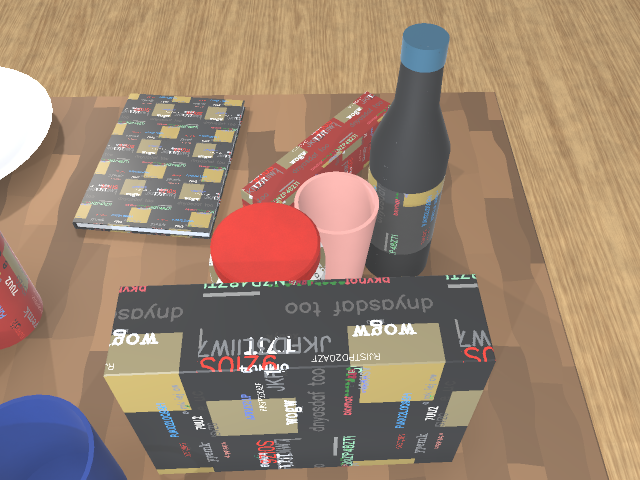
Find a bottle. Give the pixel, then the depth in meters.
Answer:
(410, 157), 0.462 meters

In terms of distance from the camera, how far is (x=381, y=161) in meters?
0.475

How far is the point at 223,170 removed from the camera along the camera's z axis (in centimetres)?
64.9

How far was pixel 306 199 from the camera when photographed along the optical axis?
20.21 inches

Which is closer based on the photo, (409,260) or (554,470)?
(554,470)

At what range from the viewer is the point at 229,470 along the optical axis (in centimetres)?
46.7

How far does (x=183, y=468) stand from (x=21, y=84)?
1.600ft

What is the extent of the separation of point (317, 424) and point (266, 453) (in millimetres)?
58

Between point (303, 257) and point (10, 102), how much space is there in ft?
1.579

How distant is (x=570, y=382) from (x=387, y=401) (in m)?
0.203

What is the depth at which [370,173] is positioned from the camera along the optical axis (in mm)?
501

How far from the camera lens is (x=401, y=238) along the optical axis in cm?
52.7

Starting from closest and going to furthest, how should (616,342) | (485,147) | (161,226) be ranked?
(161,226) → (485,147) → (616,342)

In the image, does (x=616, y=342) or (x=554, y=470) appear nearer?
(x=554, y=470)

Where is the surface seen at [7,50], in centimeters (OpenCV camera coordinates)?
(-112.4, -68.2, 231.8)

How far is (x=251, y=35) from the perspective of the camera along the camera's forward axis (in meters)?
2.374

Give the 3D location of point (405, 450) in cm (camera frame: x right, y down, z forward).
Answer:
(6.0, 14.7, 45.1)

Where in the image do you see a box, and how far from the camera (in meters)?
[300, 371], 0.353 meters

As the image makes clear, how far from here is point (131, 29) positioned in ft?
7.872
